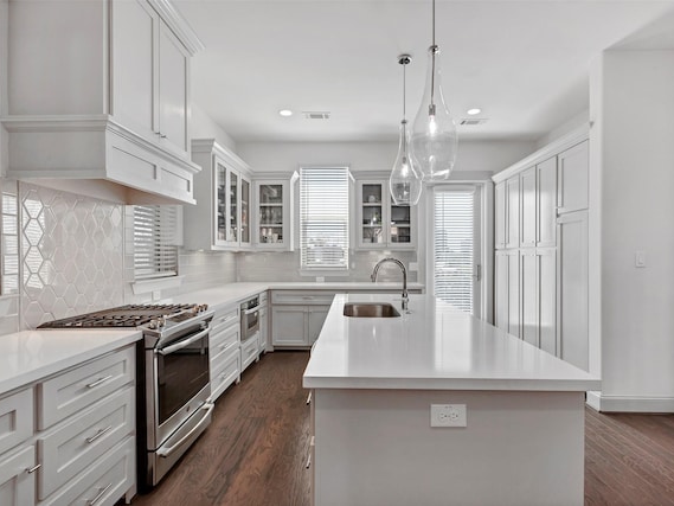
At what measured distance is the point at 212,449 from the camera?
2.45 m

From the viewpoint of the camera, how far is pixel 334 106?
4.02m

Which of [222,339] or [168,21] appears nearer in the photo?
[168,21]

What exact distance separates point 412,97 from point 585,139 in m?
1.55

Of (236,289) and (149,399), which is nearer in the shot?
(149,399)

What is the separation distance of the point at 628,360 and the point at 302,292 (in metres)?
3.22

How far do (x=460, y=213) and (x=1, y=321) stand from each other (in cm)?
497

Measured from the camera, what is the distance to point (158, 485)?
81.2 inches

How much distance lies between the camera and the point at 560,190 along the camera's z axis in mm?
3595

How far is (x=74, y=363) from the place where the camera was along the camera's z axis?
1.47 meters

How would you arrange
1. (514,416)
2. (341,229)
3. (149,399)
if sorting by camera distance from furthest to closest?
(341,229), (149,399), (514,416)

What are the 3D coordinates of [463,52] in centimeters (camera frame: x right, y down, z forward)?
(97, -153, 295)

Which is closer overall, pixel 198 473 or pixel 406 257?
pixel 198 473

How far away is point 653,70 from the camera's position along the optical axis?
9.80 ft

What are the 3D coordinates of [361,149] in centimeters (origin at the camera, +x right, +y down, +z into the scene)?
(35, -143, 535)

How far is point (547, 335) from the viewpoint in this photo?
3849mm

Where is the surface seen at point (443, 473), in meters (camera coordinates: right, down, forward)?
(0.34, 0.71, 1.24)

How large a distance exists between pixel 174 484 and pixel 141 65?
224 cm

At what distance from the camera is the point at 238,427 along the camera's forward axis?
2754 millimetres

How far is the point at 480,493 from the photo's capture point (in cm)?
123

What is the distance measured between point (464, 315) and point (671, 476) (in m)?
1.40

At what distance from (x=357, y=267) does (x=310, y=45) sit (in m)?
3.07

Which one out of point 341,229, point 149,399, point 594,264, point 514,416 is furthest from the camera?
point 341,229
